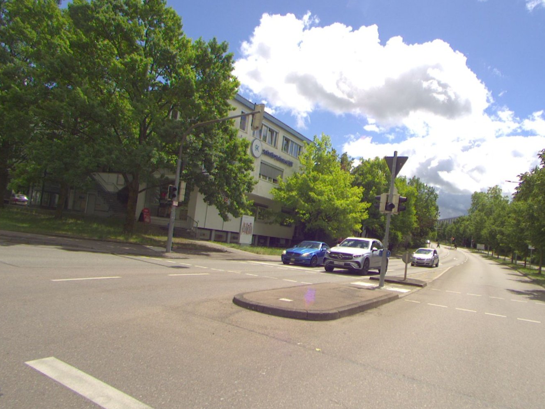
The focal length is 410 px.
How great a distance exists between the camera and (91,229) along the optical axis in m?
23.0

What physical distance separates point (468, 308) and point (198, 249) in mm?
14612

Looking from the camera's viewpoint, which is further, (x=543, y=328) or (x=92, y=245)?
(x=92, y=245)

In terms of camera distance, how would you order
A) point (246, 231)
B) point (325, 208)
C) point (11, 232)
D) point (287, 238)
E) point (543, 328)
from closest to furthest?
point (543, 328) → point (11, 232) → point (246, 231) → point (325, 208) → point (287, 238)

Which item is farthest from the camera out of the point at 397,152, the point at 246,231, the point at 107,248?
the point at 246,231

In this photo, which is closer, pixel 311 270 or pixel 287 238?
pixel 311 270

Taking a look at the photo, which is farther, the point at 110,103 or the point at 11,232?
the point at 110,103

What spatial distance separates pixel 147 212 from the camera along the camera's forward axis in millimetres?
30451

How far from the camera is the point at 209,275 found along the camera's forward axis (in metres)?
11.6

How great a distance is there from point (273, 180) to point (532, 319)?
28.6 m

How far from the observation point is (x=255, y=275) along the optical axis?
1319 centimetres

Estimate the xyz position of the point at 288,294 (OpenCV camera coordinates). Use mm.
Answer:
(357, 1824, 8480)

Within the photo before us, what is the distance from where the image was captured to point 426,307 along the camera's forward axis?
31.2 feet

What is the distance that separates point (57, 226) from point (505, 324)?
72.3 ft

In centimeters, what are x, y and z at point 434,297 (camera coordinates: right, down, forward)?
(478, 265, 1143)

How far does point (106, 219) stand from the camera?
2897 centimetres

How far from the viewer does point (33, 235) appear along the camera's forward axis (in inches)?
696

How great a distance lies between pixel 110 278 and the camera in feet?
30.2

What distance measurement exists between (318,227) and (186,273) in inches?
958

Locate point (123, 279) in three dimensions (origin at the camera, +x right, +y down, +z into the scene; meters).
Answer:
(-3.23, 1.58, 9.24)

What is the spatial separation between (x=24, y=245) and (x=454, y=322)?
556 inches

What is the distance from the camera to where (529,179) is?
1711 cm

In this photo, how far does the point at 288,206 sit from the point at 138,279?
25.2 meters
